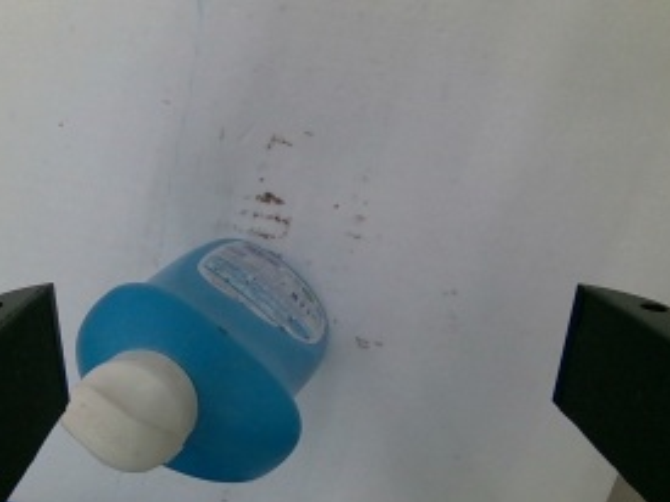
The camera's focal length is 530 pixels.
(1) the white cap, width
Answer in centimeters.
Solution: 3 cm
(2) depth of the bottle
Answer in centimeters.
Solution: 16 cm
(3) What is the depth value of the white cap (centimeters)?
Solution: 14 cm
